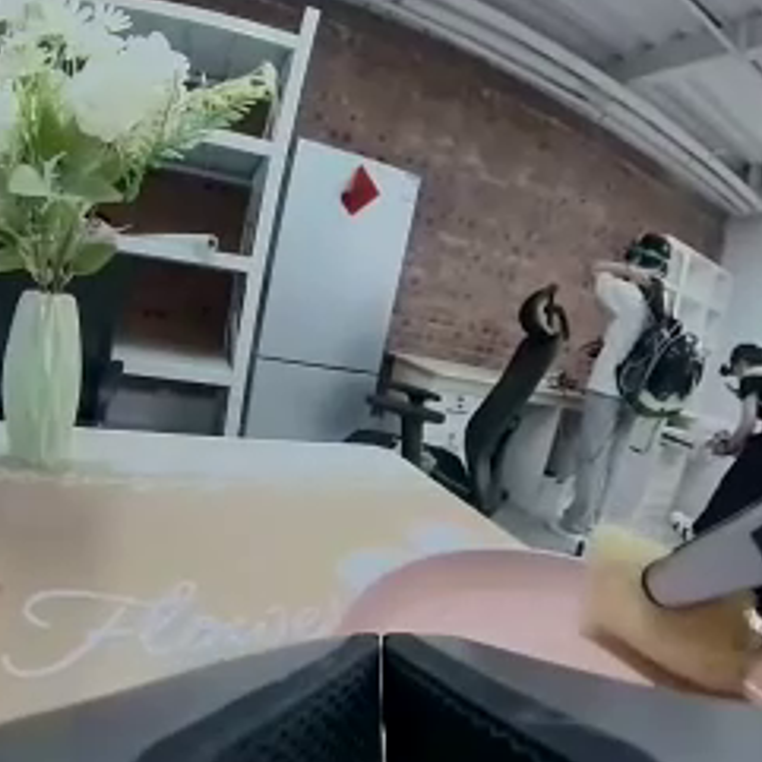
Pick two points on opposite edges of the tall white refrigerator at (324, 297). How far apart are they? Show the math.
True span ~ 50.3 cm
Edge pixels: (267, 285), (391, 311)
Span in the image = sqrt((391 - 267)**2 + (311 - 285)**2) = 127 px
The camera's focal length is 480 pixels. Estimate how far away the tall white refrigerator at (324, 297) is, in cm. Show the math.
Distance = focal length * true span / span in the image = 480 * 50.3 / 127 = 190.1 cm
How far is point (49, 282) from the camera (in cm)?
29.0
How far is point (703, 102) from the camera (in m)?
2.54
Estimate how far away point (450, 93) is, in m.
2.39
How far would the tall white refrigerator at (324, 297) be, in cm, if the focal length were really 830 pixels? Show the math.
Distance = focal length * true span / span in the image = 830 * 50.3 / 127 = 328.7 cm
